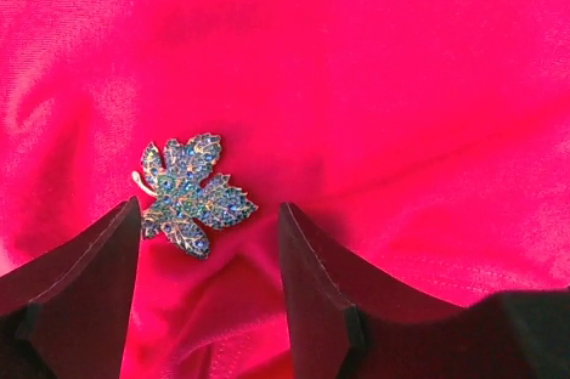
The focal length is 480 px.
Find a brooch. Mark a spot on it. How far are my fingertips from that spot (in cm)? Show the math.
Where the fingertips would meet: at (208, 213), depth ≈ 14.9 cm
Brooch: at (192, 196), depth ≈ 15.2 cm
Forward = object depth - fingertip depth = 15.2 - 14.9 = 0.3 cm
Right of the fingertips ≈ -0.5 cm
Down from the fingertips ≈ -0.5 cm
Distance = √(forward² + right² + down²) = √(0.3² + (-0.5)² + (-0.5)²) = 0.8 cm
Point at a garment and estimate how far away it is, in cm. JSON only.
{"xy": [348, 3], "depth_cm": 13.2}
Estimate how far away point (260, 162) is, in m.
0.15
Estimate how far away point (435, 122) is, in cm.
13.9
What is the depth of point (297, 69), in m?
0.14
